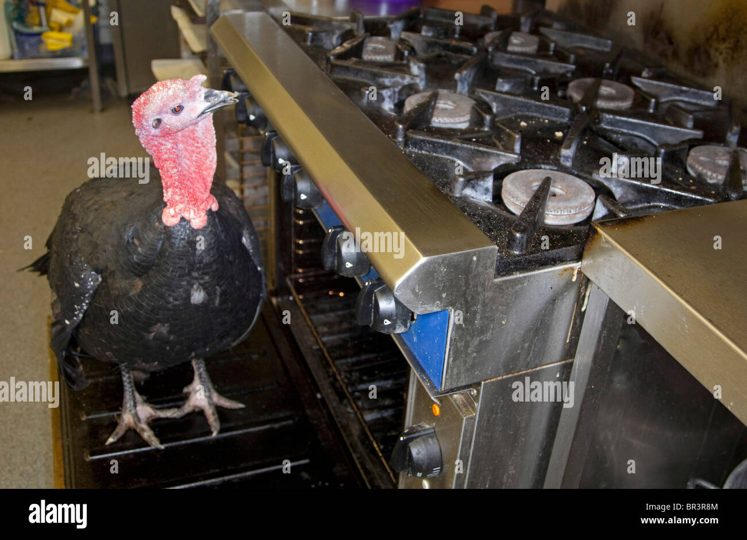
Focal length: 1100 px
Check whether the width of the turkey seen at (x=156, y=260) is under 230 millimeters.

Nope.

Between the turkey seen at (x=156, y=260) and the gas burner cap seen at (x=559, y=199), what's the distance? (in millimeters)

710 millimeters.

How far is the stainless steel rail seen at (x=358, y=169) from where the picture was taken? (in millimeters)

1495 millimeters.

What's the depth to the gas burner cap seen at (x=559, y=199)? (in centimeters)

150.1 centimeters.

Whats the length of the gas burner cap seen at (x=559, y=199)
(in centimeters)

12.6 centimeters.

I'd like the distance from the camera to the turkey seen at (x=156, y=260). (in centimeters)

183.9 centimeters.

